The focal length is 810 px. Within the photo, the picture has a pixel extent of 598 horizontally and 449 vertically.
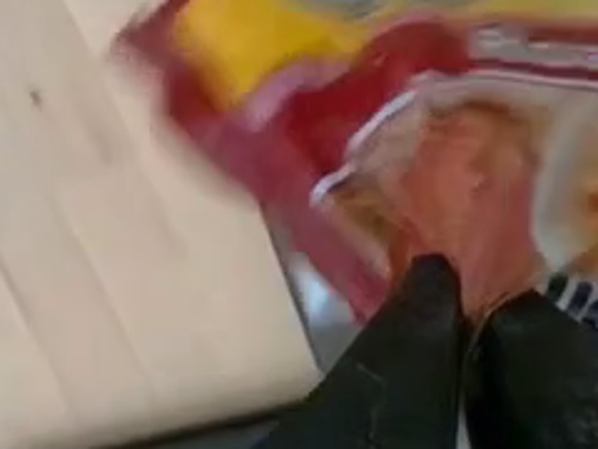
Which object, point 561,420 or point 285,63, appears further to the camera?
point 285,63

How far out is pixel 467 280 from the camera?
0.091 meters

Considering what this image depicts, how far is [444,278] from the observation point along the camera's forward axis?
0.092 meters

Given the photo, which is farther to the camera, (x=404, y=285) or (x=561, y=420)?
(x=404, y=285)

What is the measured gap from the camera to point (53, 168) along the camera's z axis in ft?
1.090

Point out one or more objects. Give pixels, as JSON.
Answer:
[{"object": "red-and-yellow noodle packet", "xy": [589, 168]}]

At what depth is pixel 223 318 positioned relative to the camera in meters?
0.325

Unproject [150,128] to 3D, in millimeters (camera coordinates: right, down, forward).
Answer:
(-54, -36, 307)

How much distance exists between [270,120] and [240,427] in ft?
0.730

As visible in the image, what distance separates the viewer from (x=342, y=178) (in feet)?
0.413

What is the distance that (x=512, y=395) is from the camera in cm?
7.2

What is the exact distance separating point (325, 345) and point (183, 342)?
0.062 meters

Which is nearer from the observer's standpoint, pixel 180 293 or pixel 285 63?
pixel 285 63

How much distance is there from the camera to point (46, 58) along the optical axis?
12.39 inches

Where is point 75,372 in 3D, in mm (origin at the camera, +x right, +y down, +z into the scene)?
(-94, 63, 367)

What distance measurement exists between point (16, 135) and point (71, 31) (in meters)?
0.053

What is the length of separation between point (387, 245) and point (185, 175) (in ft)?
0.651

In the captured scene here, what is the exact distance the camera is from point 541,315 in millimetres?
80
